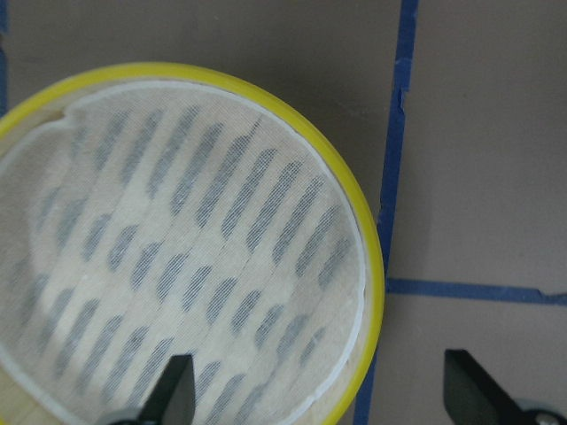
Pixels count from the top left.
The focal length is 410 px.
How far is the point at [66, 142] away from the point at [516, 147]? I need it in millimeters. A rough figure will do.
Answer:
About 257 mm
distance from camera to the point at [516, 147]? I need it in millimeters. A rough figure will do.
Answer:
About 245 mm
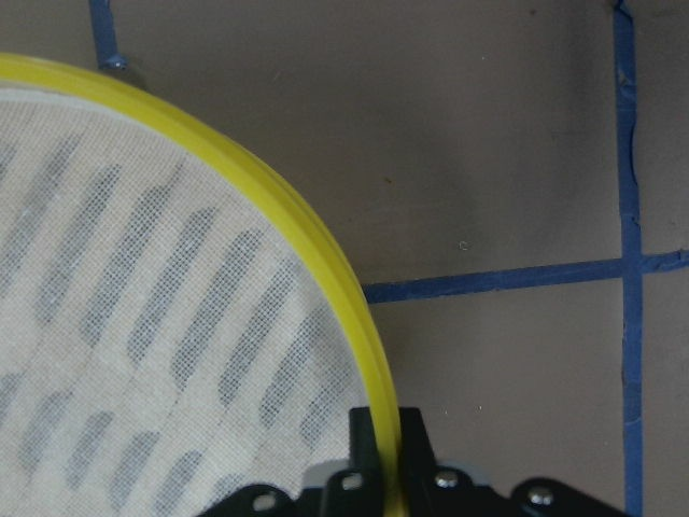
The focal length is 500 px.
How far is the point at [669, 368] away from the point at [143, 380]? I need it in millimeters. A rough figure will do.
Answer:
About 254 mm
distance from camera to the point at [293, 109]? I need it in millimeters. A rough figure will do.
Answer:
About 236 mm
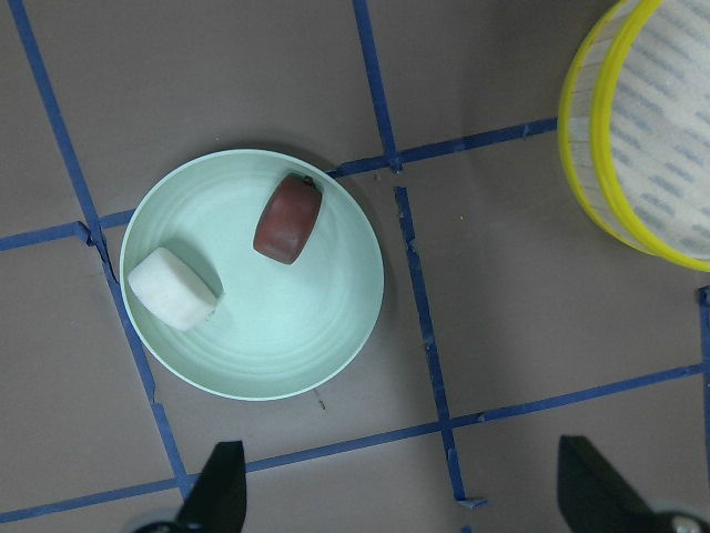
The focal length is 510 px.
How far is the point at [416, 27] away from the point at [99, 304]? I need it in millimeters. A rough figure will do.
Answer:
About 330 mm
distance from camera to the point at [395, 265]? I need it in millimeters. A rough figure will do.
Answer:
About 422 mm
